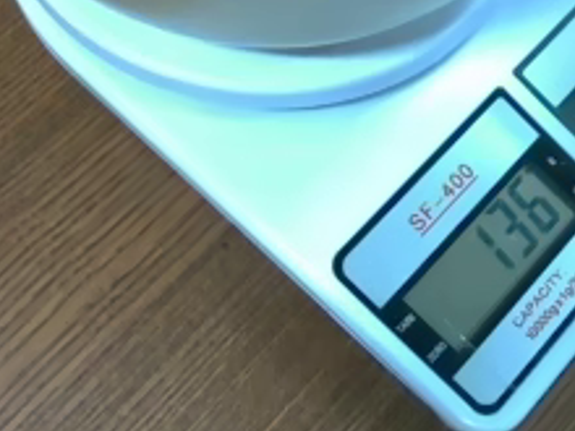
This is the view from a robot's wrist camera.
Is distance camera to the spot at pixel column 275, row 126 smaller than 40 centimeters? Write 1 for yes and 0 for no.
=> 1
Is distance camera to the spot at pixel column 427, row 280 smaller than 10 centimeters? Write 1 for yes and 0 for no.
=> 0
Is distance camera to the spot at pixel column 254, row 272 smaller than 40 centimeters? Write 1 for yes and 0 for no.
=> 1
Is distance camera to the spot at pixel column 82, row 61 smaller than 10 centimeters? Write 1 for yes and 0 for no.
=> 0
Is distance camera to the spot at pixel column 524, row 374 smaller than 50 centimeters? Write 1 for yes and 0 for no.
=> 1
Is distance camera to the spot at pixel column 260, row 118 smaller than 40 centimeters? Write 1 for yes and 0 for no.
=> 1
